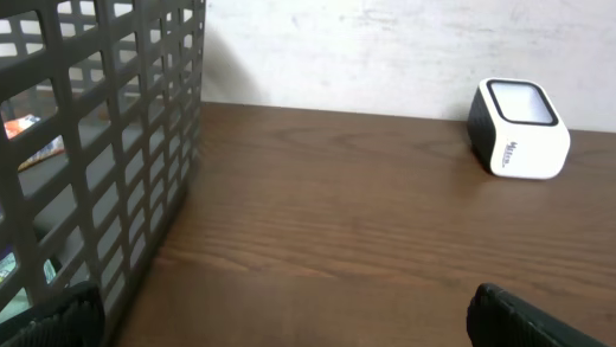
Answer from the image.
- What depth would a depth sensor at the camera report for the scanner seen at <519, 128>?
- 462 mm
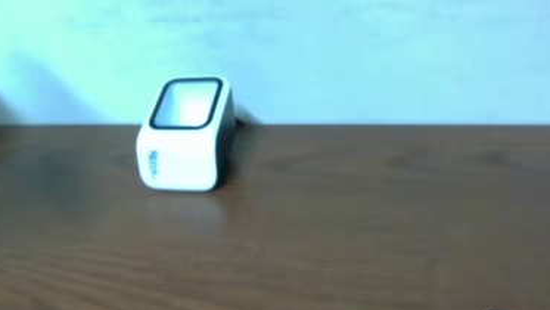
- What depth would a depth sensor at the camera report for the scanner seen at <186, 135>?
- 482 mm
